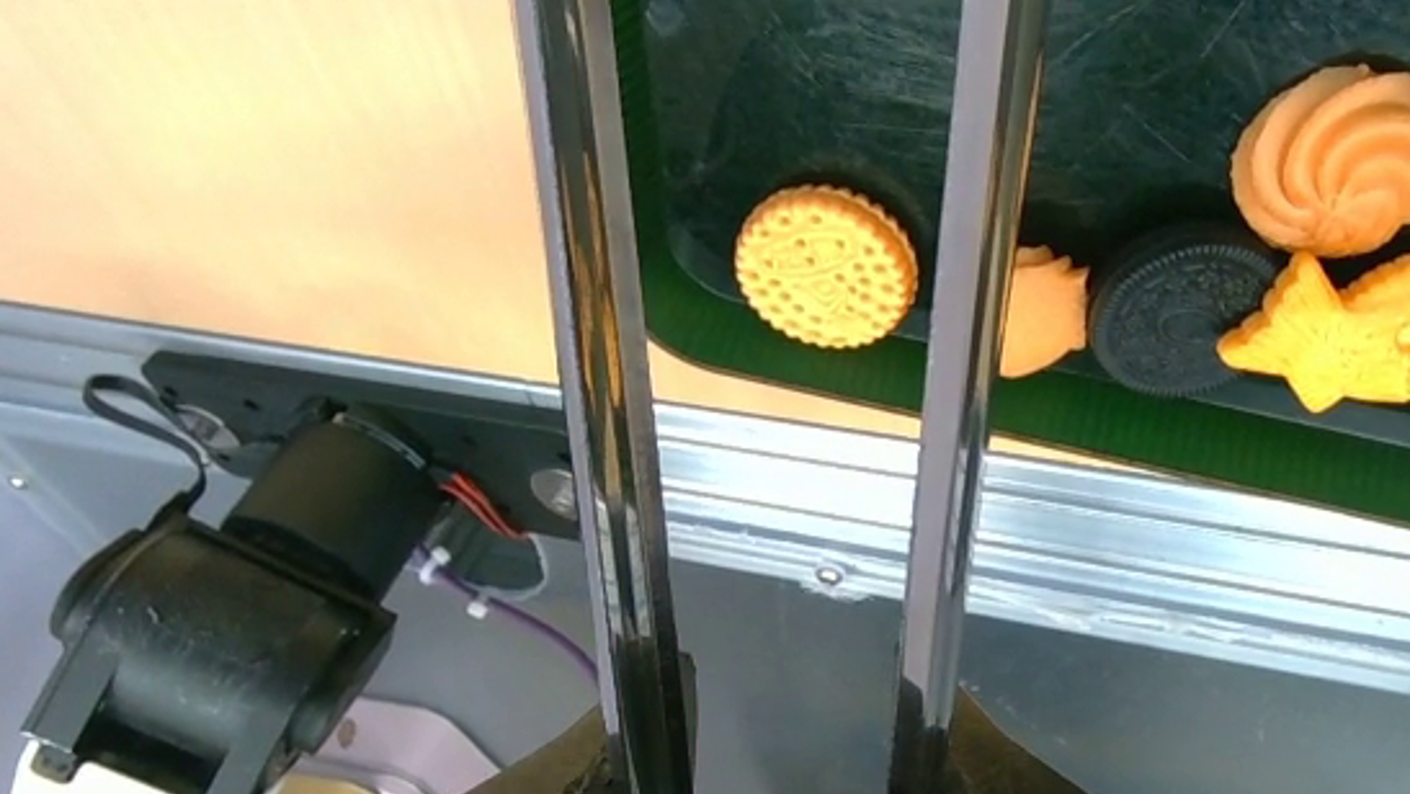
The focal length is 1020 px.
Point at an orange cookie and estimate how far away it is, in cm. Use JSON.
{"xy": [820, 259], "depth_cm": 25.9}
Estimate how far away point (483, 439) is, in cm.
38.0
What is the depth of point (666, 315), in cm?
28.7
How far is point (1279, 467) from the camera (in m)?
0.271
